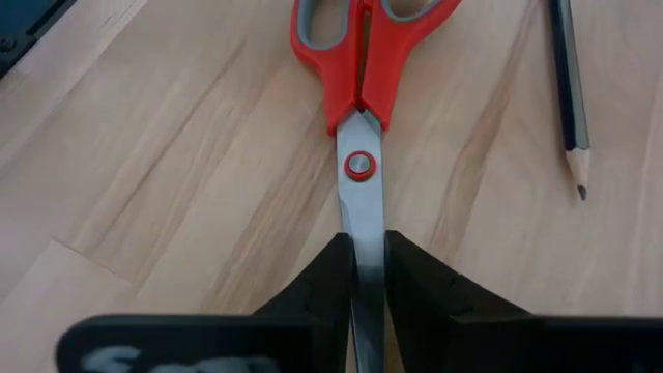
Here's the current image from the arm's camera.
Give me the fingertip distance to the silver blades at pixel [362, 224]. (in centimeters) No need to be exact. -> 1
